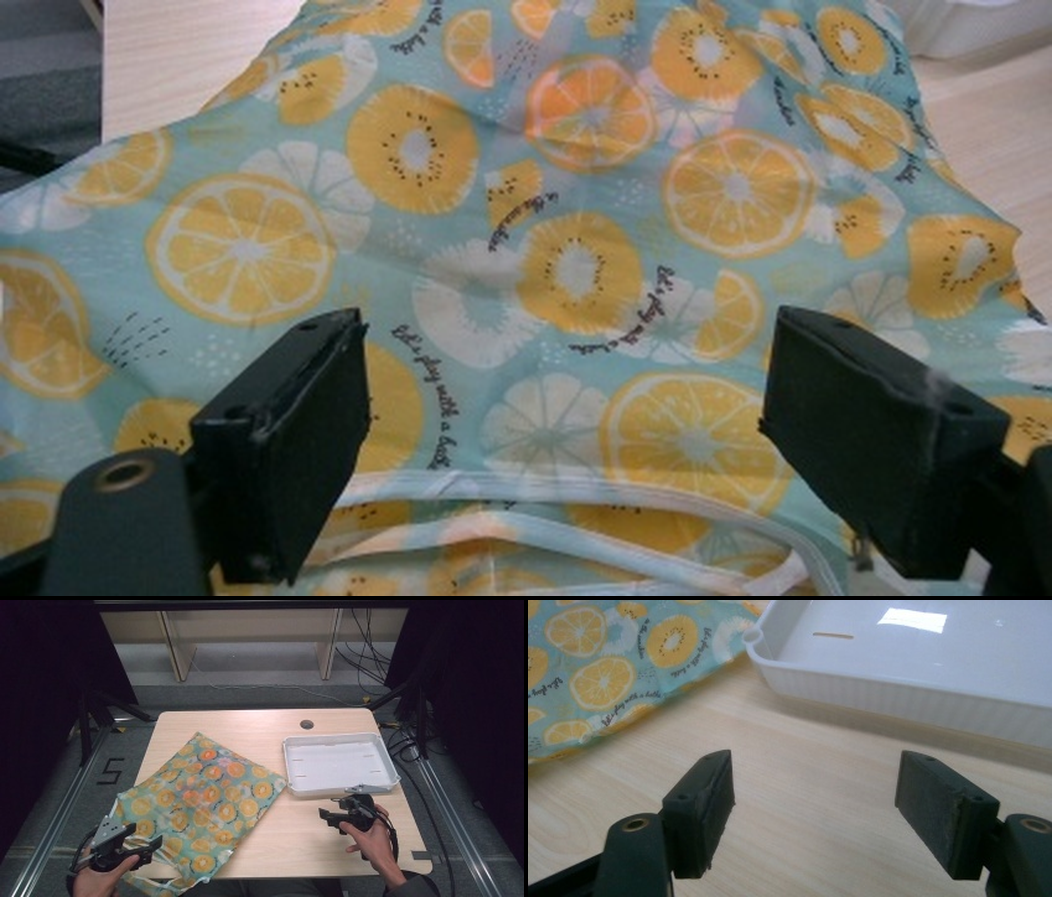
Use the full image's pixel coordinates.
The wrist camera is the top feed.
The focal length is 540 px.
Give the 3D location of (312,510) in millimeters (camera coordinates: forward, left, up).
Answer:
(75, 30, -30)

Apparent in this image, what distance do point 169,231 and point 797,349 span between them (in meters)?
0.21

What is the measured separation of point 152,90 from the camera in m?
0.28

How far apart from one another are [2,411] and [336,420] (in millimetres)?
170

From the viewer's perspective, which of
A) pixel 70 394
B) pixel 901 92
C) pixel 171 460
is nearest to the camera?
pixel 171 460

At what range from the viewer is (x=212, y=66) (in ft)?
0.96

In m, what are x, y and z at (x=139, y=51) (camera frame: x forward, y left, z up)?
(0.298, 0.216, 0.138)

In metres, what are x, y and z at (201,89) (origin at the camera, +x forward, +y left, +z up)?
(0.280, 0.170, 0.110)

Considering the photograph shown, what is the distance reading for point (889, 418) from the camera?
7.2 cm

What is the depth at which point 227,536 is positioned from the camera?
0.07 m

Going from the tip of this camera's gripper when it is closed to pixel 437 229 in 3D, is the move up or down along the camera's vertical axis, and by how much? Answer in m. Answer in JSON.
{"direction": "up", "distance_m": 0.035}

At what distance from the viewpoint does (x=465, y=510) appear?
17.6cm

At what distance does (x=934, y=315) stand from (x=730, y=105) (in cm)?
12.6

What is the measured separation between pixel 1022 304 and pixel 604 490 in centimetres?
21.2

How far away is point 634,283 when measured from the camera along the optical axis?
21.8cm

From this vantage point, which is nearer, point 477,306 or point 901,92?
point 477,306

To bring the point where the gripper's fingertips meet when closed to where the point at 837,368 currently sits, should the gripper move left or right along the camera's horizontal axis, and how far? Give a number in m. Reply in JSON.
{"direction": "right", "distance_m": 0.037}

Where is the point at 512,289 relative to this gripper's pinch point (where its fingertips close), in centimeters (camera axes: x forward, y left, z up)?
(10.2, 1.5, 1.1)

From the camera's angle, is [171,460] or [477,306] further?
[477,306]

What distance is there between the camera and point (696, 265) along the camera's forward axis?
22.2 centimetres

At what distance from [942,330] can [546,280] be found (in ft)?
0.55

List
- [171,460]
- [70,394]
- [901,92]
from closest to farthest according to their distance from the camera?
[171,460], [70,394], [901,92]

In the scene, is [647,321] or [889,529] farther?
[647,321]

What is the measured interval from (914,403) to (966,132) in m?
0.35

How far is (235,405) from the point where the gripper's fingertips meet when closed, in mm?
66

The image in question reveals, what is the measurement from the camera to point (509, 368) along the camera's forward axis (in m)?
0.20

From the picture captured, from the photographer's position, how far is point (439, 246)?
0.705 ft
